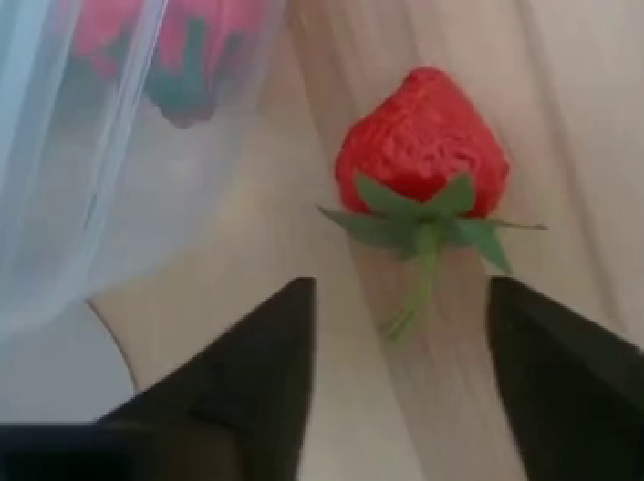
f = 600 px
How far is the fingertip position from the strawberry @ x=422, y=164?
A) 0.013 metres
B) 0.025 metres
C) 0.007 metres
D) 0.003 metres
B
